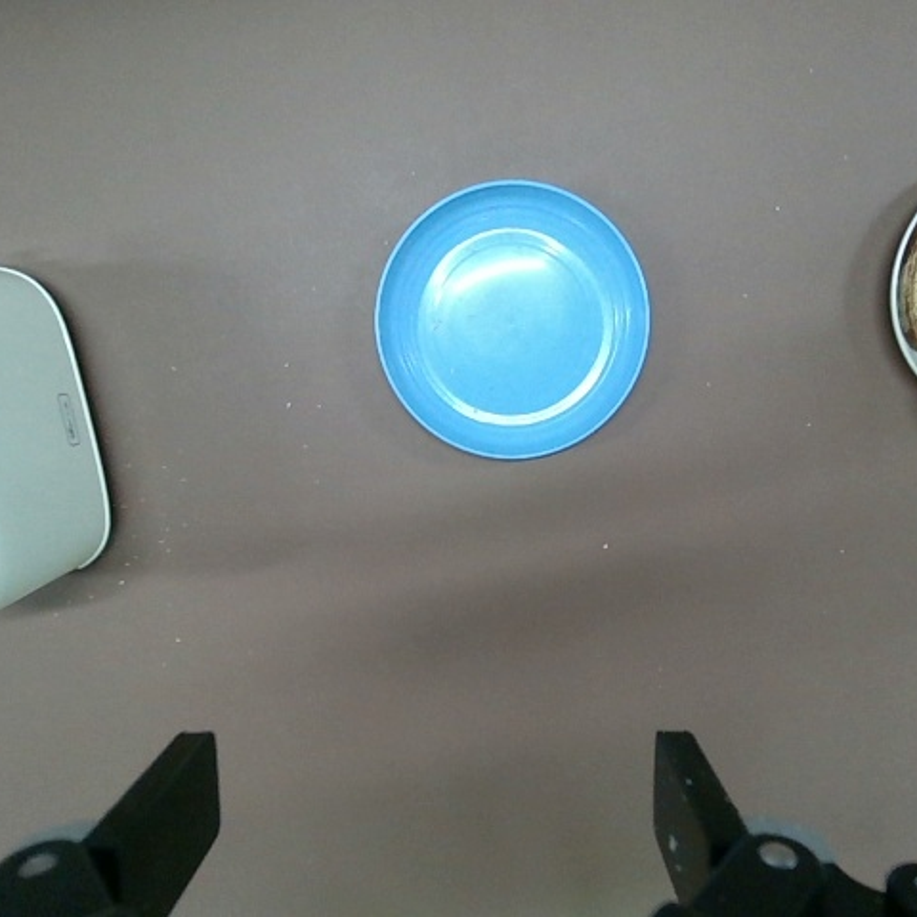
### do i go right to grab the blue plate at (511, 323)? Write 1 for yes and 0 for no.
1

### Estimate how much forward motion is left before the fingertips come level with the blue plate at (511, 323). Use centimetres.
40

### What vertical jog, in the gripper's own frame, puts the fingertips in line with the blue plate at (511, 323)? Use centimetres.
up by 13

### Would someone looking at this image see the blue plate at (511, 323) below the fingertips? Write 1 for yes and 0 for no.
0

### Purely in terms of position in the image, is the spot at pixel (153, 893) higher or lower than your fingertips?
lower

